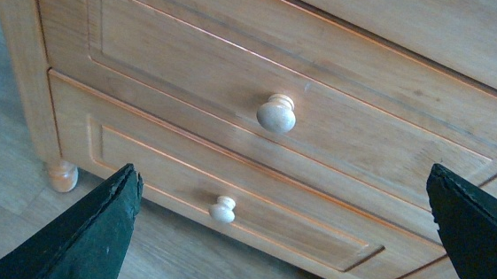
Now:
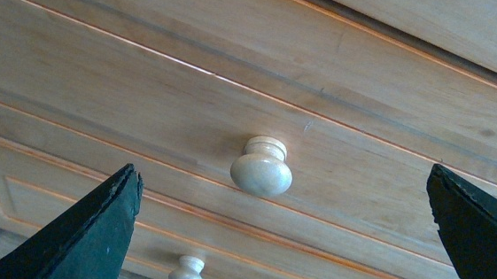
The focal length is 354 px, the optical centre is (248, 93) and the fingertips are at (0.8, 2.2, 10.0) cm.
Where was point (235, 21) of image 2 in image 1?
[262, 18]
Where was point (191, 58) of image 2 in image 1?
[236, 40]
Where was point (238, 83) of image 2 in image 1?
[264, 57]
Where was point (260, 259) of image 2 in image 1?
[277, 199]
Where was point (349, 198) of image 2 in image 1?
[337, 143]
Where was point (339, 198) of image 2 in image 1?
[331, 143]
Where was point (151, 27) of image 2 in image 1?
[214, 20]
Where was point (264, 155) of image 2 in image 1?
[278, 103]
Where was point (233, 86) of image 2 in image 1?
[260, 58]
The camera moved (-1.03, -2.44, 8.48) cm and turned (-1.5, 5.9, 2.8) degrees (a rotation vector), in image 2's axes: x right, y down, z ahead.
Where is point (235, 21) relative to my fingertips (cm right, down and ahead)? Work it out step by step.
Same point in image 1: (262, 18)
Lens distortion: small
Without the rotation = (262, 18) rotated by (1.5, -5.9, -2.8) degrees = (222, 8)
Shift in x = 222 − 235 = -13 px
Pixels from centre = 222 − 248 = -26 px
Depth = (focal length × move right − pixels from centre × move ahead) / shift = (354 × (-1.03) − (-26) × 8.48) / (-13) = (-364.62 − (-220.48)) / (-13) = -144.14 / (-13) = 11.1 cm
Right of the camera = (x − centre x) × depth / focal length = (235 − 248) × 11.1 / 354 = -0.4 cm
Down from the camera = (y − centre y) × depth / focal length = (21 − 93) × 11.1 / 354 = -2.3 cm
From the fingertips = (right, down, depth) − fingertips = (-0.4, -2.3, 11.1) − (0.8, 2.2, 10.0) = (-1.2, -4.5, 1.1) cm
Is that point where the fingertips would close? no
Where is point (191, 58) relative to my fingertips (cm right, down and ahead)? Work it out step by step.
Same point in image 1: (236, 40)
Lens distortion: small
Without the rotation = (236, 40) rotated by (1.5, -5.9, -2.8) degrees = (196, 32)
Shift in y = 32 − 58 = -26 px
Pixels from centre = 32 − 93 = -61 px
Depth = (focal length × move down − pixels from centre × move ahead) / shift = (354 × (-2.44) − (-61) × 8.48) / (-26) = (-863.76 − (-517.28)) / (-26) = -346.48 / (-26) = 13.3 cm
Right of the camera = (x − centre x) × depth / focal length = (191 − 248) × 13.3 / 354 = -2.1 cm
Down from the camera = (y − centre y) × depth / focal length = (58 − 93) × 13.3 / 354 = -1.3 cm
From the fingertips = (right, down, depth) − fingertips = (-2.1, -1.3, 13.3) − (0.8, 2.2, 10.0) = (-2.9, -3.5, 3.3) cm
Is that point where the fingertips would close? no
